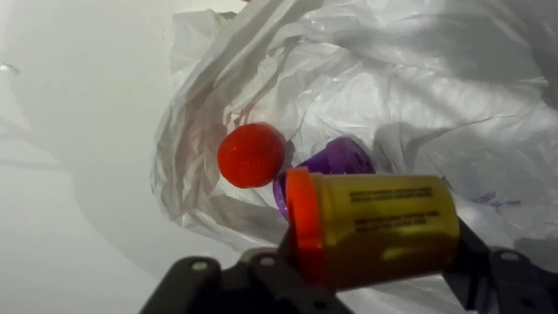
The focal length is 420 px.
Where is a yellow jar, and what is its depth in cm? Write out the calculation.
Pixel: (386, 226)
Endpoints: (293, 229), (459, 229)
Apparent size = 459 - 293 = 166 px
True size: about 5.8 cm
Depth = focal length * true size / apparent size = 420 * 5.8 / 166 = 14.7 cm
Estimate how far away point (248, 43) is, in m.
0.231
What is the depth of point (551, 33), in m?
0.193
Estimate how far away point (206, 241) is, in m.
0.363
